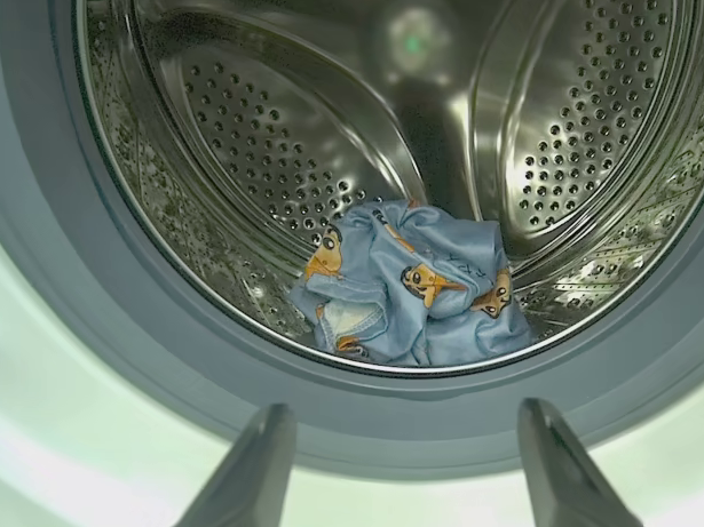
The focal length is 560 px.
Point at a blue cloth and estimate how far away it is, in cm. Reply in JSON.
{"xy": [401, 294], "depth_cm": 34.9}
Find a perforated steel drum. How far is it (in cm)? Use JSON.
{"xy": [482, 68], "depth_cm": 50.9}
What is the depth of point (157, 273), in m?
0.28
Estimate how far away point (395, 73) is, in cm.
51.4
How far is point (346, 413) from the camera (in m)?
0.29
